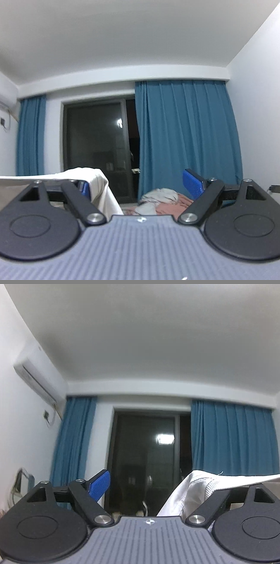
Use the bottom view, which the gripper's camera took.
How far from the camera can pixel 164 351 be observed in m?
1.58

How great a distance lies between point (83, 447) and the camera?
6.584 ft

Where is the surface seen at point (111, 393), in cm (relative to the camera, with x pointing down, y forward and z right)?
(-41.1, 207.6, -37.2)

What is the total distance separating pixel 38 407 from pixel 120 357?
3.729 ft

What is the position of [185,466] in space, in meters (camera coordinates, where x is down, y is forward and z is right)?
(0.537, 1.943, 0.575)

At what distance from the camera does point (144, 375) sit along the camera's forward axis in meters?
1.97

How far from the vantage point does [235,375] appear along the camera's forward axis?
1668 millimetres

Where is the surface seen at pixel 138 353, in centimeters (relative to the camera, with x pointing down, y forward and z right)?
(-77.3, 165.5, -2.4)

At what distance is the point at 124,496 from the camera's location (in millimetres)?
1870

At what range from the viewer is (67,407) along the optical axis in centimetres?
220.5

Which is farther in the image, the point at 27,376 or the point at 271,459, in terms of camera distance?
the point at 271,459

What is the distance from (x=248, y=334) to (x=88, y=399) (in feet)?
7.08

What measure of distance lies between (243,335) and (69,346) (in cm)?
185.8

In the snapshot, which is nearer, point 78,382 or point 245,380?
point 245,380

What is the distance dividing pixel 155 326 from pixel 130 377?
2.706 feet

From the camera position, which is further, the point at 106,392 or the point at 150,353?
the point at 106,392

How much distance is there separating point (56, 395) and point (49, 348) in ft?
2.06

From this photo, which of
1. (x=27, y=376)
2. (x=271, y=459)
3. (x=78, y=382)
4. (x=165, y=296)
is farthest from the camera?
(x=78, y=382)

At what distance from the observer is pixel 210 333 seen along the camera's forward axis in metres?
1.26

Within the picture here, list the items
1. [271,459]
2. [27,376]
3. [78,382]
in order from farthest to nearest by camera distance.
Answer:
[78,382]
[271,459]
[27,376]

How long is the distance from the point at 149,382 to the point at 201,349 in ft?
2.73

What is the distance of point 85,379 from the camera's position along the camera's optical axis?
2.15m

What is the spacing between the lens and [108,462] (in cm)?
200.9
